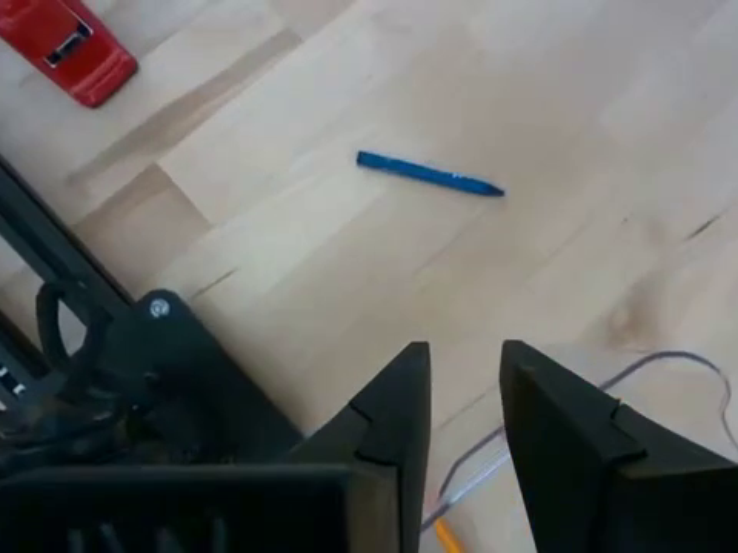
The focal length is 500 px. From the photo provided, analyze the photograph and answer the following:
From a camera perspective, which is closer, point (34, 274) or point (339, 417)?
point (339, 417)

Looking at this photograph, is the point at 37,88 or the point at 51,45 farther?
the point at 37,88

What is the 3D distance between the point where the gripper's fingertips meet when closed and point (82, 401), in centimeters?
14.8

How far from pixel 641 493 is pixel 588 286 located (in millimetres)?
271

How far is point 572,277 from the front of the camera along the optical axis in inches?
11.62

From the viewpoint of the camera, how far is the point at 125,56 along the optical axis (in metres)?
0.282

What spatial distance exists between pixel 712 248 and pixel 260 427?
0.294m

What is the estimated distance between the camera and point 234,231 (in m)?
0.292

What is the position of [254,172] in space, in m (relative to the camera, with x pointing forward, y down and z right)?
(0.292, -0.059, -0.064)

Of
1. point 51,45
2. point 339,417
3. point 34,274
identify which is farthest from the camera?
point 34,274

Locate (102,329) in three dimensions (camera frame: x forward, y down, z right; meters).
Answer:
(0.265, 0.027, -0.134)

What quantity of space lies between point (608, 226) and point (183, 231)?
0.252m

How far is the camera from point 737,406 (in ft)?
0.977

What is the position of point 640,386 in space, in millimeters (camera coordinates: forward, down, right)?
(296, 69, 171)

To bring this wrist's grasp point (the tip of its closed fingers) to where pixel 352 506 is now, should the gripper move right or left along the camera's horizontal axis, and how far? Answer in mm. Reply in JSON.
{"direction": "left", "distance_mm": 22}

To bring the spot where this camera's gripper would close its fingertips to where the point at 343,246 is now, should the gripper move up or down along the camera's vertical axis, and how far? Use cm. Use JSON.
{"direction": "up", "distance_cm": 3.7}

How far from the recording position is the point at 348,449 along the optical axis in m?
0.062

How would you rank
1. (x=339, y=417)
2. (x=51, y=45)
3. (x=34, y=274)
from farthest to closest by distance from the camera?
(x=34, y=274), (x=51, y=45), (x=339, y=417)

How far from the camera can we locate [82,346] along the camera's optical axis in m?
0.263

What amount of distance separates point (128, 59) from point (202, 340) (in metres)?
0.159

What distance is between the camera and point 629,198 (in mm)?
295

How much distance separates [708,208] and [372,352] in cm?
23.0

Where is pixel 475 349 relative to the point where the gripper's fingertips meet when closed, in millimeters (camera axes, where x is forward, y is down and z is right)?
(187, 24, 44)

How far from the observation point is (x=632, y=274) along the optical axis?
296mm

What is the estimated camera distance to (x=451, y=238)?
0.964 feet

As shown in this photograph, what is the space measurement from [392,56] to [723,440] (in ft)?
1.045
